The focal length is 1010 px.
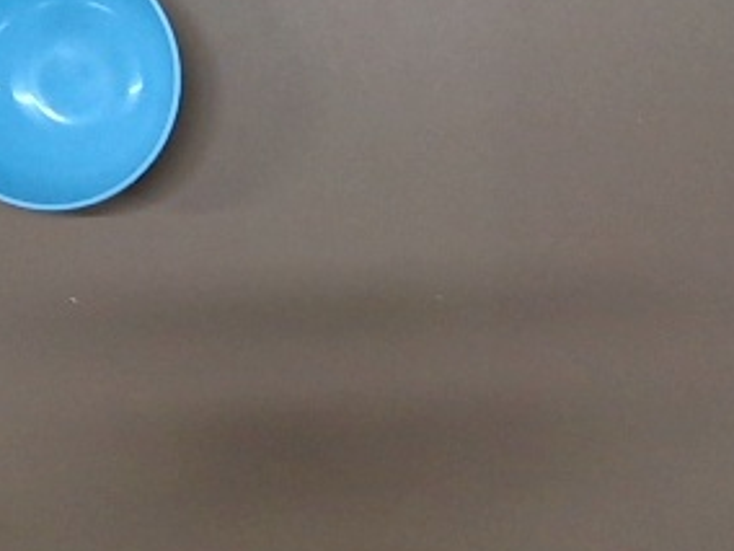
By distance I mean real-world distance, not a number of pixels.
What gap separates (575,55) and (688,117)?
2.82 inches

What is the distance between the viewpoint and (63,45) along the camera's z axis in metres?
0.53

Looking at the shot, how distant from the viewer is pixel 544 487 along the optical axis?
0.59 metres

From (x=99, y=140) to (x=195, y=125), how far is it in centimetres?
5.2

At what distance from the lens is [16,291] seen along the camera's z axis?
56.5 centimetres

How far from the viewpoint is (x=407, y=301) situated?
1.857ft

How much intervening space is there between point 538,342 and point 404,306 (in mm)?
79

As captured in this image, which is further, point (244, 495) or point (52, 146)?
point (244, 495)

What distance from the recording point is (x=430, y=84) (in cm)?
54.4

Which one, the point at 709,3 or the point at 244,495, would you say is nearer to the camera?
the point at 709,3

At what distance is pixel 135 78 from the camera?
529 millimetres

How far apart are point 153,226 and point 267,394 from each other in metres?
0.12

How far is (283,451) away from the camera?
0.58 metres

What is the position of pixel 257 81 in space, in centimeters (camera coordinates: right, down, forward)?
(-6.0, -10.6, 54.4)

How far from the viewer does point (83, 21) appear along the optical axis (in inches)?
20.60

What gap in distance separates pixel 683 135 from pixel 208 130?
0.859 ft

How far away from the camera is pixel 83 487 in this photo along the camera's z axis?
58.6cm

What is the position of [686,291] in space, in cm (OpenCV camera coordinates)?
(17.9, 0.8, 56.5)

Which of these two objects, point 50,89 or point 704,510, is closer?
point 50,89

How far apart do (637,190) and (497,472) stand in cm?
17.9

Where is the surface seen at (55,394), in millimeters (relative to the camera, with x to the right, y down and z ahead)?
(-179, 68, 576)
